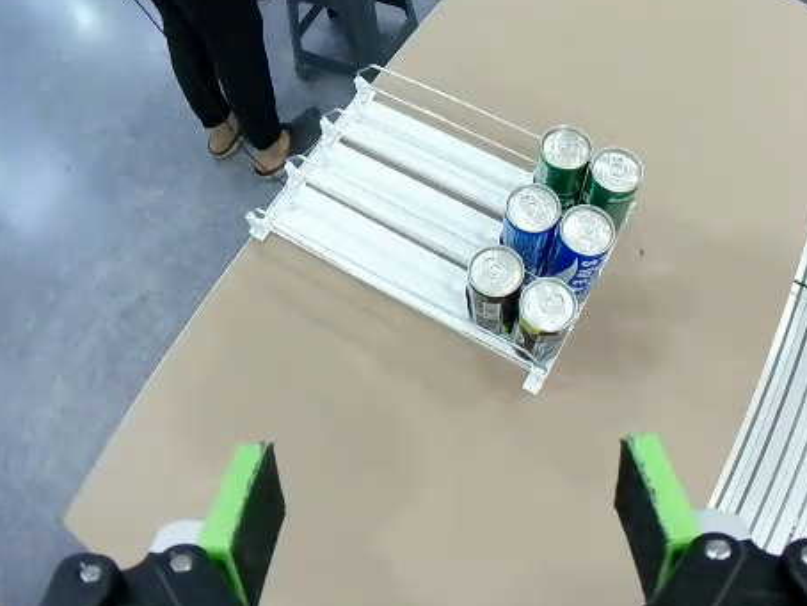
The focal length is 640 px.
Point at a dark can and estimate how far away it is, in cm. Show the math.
Location: (532, 212)
Opposite edges: (504, 221), (553, 234)
Size in the image = sqrt((553 - 504)^2 + (234 - 221)^2) = 51 px
True size: about 4.7 cm
Distance from the camera = focal length * true size / size in the image = 640 * 4.7 / 51 = 59.0 cm
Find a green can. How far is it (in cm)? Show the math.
Location: (564, 148)
Opposite edges: (540, 161), (585, 171)
Size in the image = sqrt((585 - 540)^2 + (171 - 161)^2) = 46 px
True size: about 4.5 cm
Distance from the camera = focal length * true size / size in the image = 640 * 4.5 / 46 = 62.6 cm
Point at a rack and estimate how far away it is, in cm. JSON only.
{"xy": [399, 194], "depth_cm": 74.9}
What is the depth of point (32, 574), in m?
1.323
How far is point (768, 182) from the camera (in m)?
0.755
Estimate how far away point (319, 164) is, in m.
0.770
